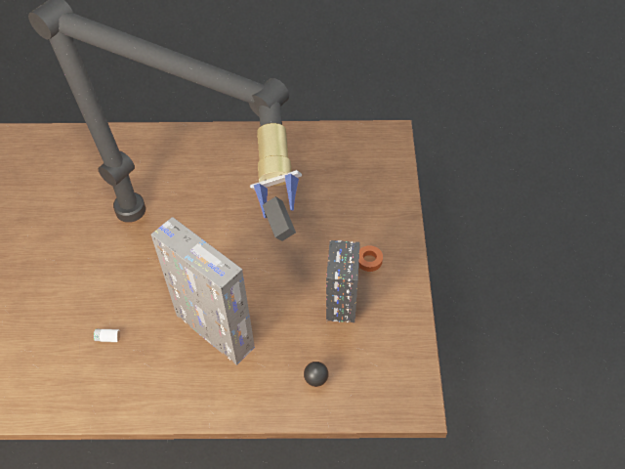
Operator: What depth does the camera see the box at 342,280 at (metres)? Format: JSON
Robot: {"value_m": 1.47}
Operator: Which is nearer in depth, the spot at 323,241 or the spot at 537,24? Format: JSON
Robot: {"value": "spot at 323,241"}
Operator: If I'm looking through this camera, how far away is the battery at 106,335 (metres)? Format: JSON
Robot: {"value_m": 1.56}
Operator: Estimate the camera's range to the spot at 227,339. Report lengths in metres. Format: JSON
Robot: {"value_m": 1.47}
